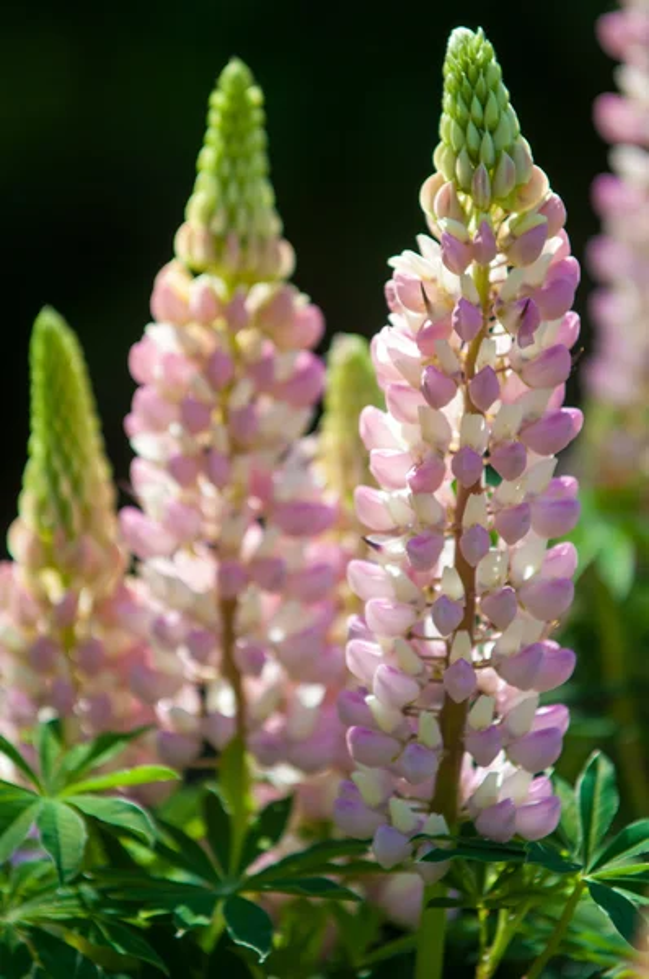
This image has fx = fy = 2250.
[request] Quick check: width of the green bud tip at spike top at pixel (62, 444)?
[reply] 29 mm
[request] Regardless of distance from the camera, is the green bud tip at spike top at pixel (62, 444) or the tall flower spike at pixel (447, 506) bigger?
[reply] the tall flower spike
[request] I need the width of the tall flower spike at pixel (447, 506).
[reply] 72 mm
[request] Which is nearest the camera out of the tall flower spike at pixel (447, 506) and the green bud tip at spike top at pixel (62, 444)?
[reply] the tall flower spike
